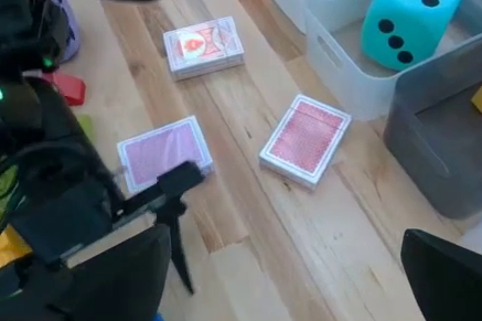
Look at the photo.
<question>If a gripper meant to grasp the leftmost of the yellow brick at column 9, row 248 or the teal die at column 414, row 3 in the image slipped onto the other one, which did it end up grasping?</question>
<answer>the teal die</answer>
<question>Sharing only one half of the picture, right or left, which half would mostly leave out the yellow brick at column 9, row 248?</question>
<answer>right</answer>
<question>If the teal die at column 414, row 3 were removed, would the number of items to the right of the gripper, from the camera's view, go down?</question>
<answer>yes</answer>
